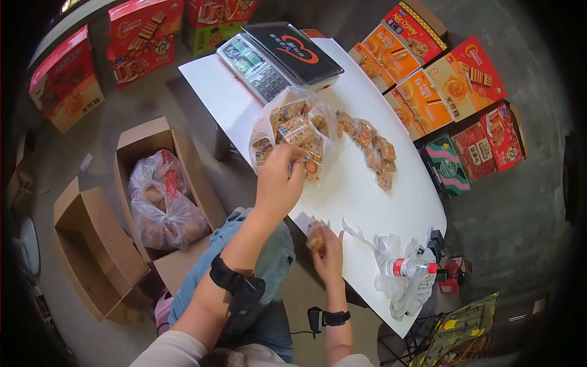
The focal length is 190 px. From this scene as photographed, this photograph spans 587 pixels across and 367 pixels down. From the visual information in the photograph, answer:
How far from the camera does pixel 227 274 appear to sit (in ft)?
0.782

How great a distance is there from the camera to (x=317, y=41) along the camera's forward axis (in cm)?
91.1

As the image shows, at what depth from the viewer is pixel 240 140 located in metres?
0.469

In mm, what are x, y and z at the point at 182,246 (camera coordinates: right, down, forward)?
(-338, 207, 483)

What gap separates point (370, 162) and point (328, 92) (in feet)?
1.023

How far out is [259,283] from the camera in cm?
22.4

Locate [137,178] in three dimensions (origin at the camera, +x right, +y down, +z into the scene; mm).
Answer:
(-557, -1, 508)

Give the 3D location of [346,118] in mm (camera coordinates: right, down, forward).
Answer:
(194, -217, 632)

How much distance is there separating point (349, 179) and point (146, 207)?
2.098ft

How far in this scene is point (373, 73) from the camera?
1097 millimetres

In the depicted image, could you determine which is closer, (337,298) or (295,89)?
(337,298)

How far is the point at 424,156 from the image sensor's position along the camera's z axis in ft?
3.841

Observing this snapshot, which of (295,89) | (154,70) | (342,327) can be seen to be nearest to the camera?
(342,327)

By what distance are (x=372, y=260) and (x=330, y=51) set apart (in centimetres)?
110.8

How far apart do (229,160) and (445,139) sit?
4.579 feet

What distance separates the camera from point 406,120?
1.113 m

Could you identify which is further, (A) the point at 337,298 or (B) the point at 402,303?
(B) the point at 402,303

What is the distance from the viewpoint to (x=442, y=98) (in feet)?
2.696

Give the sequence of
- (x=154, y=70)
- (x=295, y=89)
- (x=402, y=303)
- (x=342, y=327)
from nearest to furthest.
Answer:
1. (x=342, y=327)
2. (x=295, y=89)
3. (x=402, y=303)
4. (x=154, y=70)

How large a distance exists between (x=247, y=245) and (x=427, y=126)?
4.411 feet

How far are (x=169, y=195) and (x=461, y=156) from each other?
1717mm

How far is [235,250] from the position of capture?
24.8 centimetres
